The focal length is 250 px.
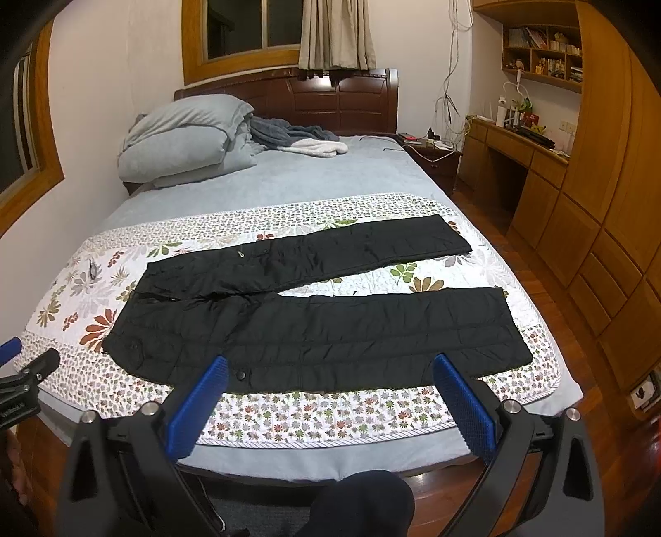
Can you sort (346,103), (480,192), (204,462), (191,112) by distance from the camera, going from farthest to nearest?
(480,192)
(346,103)
(191,112)
(204,462)

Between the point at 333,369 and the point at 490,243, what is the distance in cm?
168.2

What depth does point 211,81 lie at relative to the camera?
142.0cm

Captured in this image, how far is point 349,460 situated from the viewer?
1.059 ft

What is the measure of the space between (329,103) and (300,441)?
2.067 metres

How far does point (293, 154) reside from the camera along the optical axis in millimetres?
1357

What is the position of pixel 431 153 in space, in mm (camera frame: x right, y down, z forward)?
(806, -1011, 1699)

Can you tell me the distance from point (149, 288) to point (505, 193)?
2.650 meters

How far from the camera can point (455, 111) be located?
1719mm

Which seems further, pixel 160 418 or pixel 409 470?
pixel 409 470

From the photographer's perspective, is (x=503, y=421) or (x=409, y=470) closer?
(x=503, y=421)

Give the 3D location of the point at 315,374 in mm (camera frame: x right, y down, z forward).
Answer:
(-25, 157, 415)

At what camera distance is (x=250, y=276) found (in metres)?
0.597

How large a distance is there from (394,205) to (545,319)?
3.615 feet

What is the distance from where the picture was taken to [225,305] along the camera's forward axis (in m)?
0.541

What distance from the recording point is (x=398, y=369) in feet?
1.347

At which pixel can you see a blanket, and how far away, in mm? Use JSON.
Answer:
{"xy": [305, 140], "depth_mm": 1369}

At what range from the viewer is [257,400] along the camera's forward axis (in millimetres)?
387
